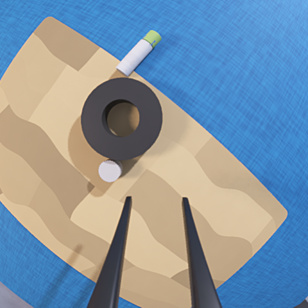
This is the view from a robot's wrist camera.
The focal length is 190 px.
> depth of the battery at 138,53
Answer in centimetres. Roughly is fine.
15 centimetres
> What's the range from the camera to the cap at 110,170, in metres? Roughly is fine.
0.16 metres
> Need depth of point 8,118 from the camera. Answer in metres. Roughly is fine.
0.17 metres
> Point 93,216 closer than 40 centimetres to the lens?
Yes
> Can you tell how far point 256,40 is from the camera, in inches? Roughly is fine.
6 inches
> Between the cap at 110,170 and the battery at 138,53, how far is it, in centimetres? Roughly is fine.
11 centimetres
